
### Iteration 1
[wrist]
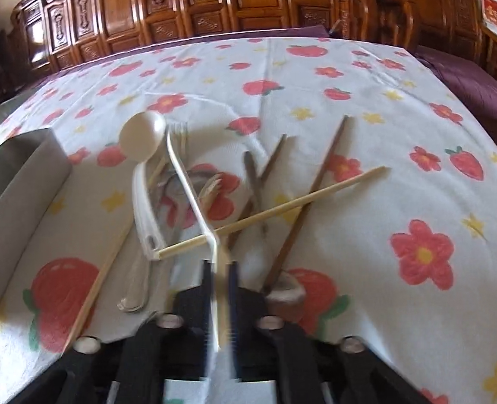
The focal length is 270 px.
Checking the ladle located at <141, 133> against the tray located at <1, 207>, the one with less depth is the tray.
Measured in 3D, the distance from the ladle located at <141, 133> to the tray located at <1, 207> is 159 millimetres.
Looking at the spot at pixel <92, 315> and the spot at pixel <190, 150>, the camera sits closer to the spot at pixel <92, 315>.
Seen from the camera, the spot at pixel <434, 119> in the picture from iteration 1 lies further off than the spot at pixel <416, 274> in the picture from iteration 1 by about 117 millimetres.
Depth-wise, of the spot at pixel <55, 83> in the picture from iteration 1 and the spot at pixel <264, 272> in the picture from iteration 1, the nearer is the spot at pixel <264, 272> in the picture from iteration 1.

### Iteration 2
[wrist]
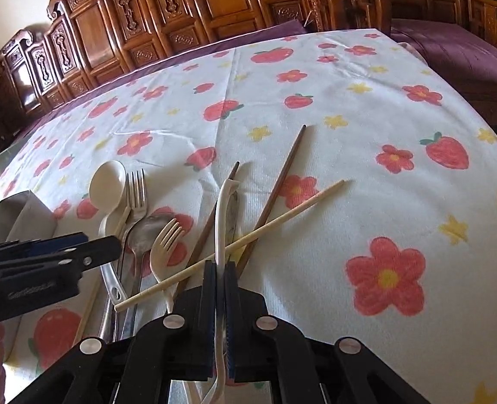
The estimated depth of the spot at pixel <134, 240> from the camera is 209 millimetres.
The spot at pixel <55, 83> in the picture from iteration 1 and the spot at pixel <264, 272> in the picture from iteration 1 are 799 millimetres apart.
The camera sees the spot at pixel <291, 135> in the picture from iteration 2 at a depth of 258 millimetres.

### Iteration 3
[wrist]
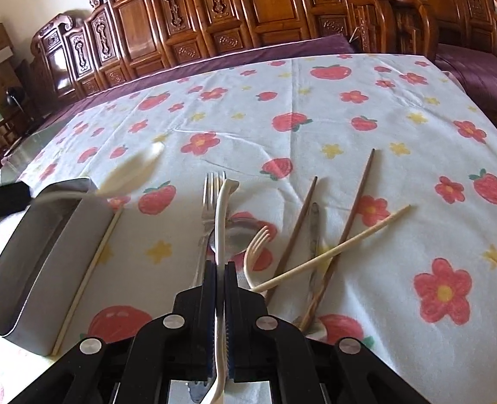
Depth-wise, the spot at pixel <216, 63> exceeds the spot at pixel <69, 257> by 772 millimetres.
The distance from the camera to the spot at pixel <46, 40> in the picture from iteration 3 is 1160 millimetres.

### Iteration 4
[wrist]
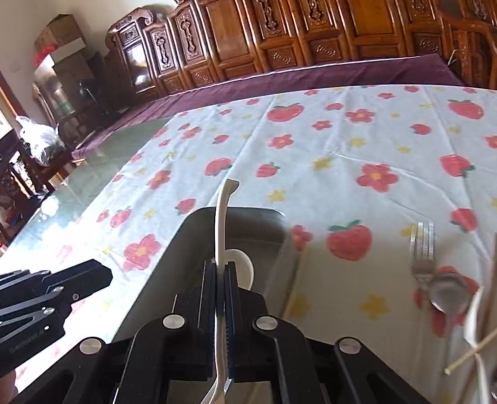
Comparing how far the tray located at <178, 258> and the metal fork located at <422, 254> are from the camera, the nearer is the metal fork.
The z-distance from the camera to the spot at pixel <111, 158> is 706 millimetres.
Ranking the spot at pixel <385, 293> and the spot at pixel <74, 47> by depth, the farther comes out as the spot at pixel <74, 47>.
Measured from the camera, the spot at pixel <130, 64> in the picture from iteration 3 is 1219 millimetres away.
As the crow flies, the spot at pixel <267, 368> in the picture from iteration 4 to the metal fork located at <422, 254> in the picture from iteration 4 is 228 millimetres.
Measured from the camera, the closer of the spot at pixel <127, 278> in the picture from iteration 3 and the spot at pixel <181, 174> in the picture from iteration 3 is the spot at pixel <127, 278> in the picture from iteration 3.
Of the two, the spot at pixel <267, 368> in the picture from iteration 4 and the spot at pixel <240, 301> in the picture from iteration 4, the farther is the spot at pixel <240, 301> in the picture from iteration 4.
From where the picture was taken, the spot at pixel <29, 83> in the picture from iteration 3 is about 1365 millimetres away.
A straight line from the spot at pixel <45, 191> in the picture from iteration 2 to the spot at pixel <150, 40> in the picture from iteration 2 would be 1042 millimetres long.
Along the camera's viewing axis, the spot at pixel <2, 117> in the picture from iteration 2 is 1248 millimetres out.
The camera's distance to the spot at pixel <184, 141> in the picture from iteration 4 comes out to 587 millimetres.
